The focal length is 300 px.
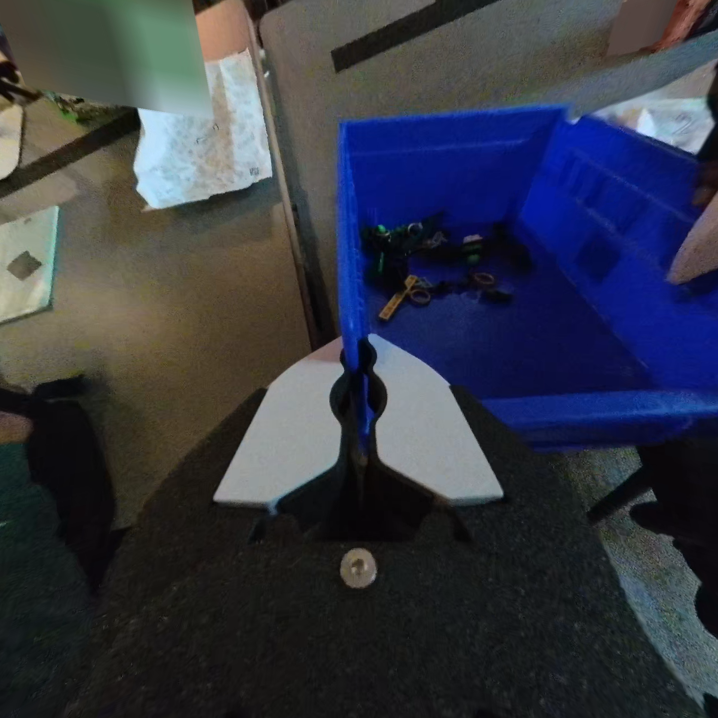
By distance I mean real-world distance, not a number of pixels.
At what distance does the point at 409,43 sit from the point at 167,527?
0.627m

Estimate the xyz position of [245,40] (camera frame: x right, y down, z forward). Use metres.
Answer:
(-0.173, -0.484, 0.458)

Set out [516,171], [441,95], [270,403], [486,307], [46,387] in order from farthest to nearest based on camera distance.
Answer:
[441,95] → [46,387] → [516,171] → [486,307] → [270,403]

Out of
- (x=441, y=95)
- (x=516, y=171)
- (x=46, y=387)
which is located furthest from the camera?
(x=441, y=95)

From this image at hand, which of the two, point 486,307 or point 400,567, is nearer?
point 400,567

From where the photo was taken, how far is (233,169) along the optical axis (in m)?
0.377

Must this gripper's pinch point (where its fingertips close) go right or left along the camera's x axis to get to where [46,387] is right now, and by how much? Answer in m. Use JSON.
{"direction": "left", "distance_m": 0.385}

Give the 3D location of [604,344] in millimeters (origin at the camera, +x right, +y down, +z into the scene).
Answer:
(173, -10, 213)

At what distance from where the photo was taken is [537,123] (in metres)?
0.256

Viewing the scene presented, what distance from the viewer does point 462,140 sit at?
0.267 metres

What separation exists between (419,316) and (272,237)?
0.226 m

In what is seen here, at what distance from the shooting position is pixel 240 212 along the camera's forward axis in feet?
1.271

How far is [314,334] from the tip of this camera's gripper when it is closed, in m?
0.205

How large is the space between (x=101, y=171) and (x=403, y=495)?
2.158 ft

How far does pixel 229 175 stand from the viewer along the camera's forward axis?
0.377 meters

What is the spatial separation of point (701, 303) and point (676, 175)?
0.250 ft

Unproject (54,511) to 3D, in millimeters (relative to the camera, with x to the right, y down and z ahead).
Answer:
(-327, 163, 323)

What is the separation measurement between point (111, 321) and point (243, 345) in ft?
0.670

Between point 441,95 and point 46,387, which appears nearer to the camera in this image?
point 46,387

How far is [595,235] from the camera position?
230 millimetres

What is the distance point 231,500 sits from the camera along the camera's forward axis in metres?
0.064

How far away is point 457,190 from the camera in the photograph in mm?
297

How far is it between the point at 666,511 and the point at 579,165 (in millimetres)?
469

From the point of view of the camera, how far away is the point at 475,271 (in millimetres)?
273

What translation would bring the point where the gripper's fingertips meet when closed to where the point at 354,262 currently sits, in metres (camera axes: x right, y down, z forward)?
(-0.002, -0.041, 0.012)

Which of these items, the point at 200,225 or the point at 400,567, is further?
the point at 200,225

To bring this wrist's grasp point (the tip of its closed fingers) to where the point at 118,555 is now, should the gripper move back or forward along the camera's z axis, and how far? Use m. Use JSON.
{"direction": "back", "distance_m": 0.088}
